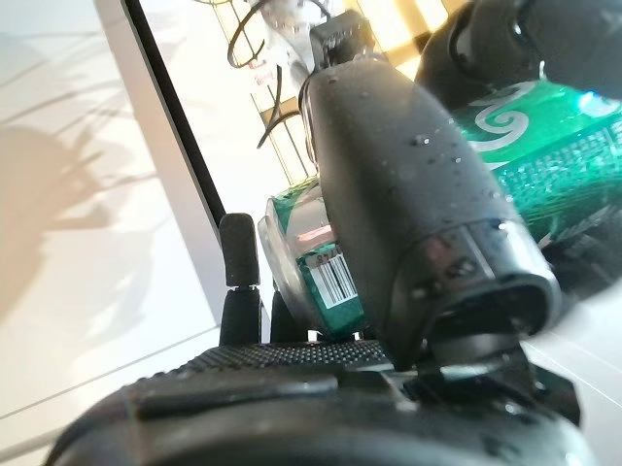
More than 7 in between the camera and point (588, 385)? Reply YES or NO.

YES

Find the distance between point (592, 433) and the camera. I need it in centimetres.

approx. 30.6 cm

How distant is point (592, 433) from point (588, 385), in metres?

approx. 0.052 m

